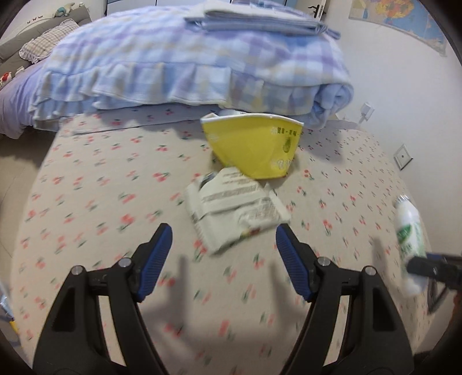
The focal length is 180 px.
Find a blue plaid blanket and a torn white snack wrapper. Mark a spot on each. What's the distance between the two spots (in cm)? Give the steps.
Blue plaid blanket: at (138, 56), depth ≈ 18.5 cm
Torn white snack wrapper: at (231, 207), depth ≈ 16.9 cm
Offset across the image ≈ 24.0 cm
Depth offset = 18.5 - 16.9 = 1.6 cm
Total distance = √(offset across the image² + depth offset²) = √(24.0² + 1.6²) = 24.1 cm
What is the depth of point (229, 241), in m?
0.15
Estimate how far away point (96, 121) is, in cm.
21.8
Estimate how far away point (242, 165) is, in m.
0.19
